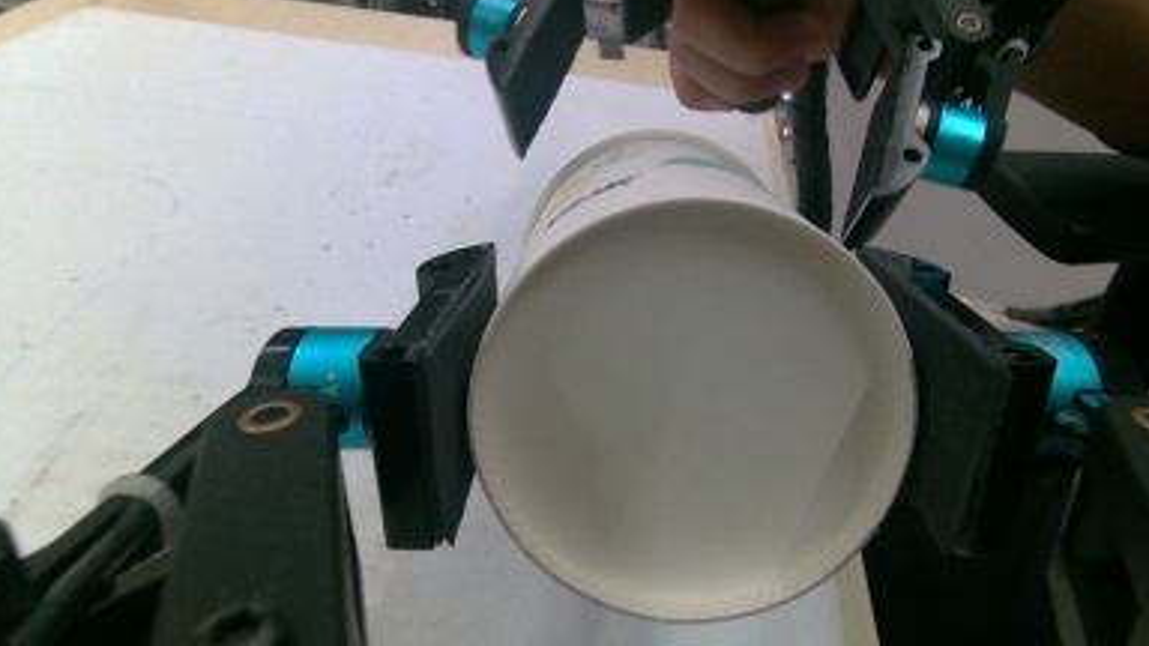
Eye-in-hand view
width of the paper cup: 2.1 inches
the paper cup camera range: 3.1 inches
